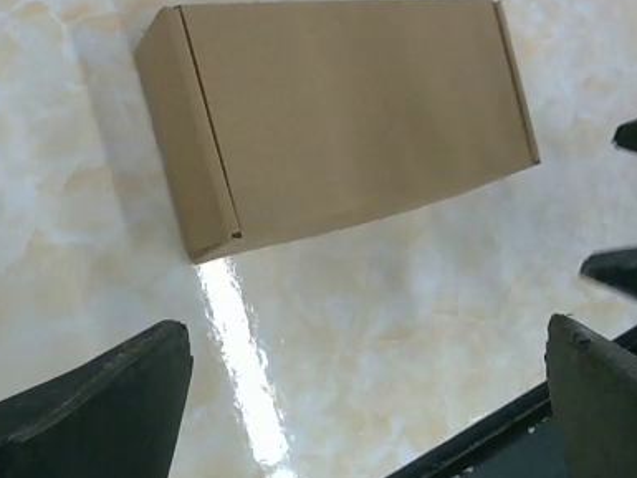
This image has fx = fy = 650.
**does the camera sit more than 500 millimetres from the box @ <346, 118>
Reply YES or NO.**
NO

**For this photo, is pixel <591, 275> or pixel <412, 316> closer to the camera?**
pixel <591, 275>

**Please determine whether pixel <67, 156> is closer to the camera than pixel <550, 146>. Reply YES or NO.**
YES

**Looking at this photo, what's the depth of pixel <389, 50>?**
294 millimetres

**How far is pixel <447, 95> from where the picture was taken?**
310 millimetres

